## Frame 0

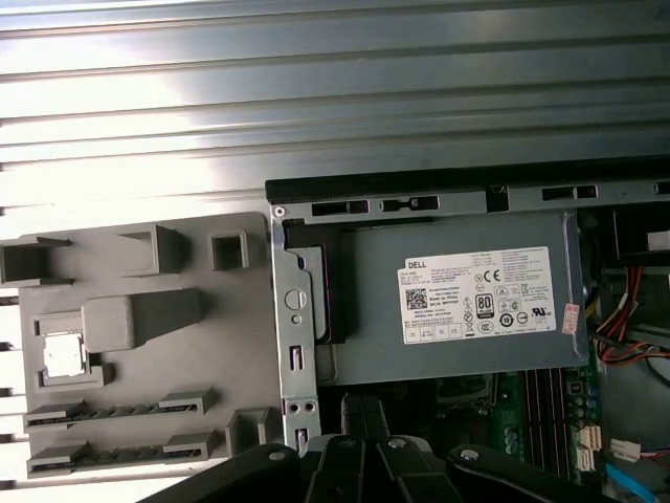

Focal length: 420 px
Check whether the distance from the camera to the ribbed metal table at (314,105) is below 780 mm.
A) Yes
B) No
A)
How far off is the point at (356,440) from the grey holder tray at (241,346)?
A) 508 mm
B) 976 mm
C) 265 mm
C)
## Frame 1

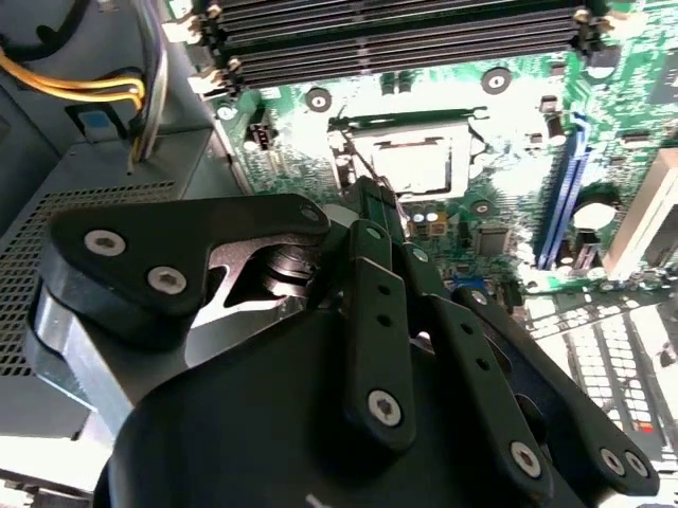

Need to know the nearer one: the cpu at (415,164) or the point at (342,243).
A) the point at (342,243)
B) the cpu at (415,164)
A)
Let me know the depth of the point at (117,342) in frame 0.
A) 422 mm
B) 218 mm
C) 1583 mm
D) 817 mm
B)
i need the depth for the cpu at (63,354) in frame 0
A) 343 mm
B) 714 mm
A)
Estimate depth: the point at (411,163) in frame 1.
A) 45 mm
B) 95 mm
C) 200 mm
C)
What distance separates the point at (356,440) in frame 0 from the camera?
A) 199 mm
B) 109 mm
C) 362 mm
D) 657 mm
B)
